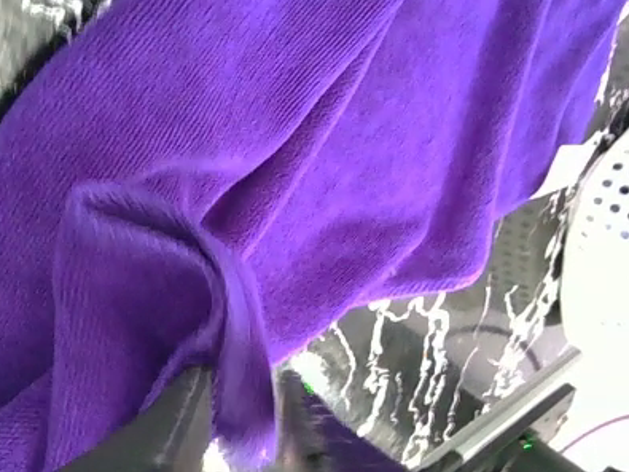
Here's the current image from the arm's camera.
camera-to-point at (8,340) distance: 6 inches
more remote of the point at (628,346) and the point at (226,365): the point at (628,346)
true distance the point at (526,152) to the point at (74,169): 10 inches
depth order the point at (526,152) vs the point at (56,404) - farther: the point at (526,152)
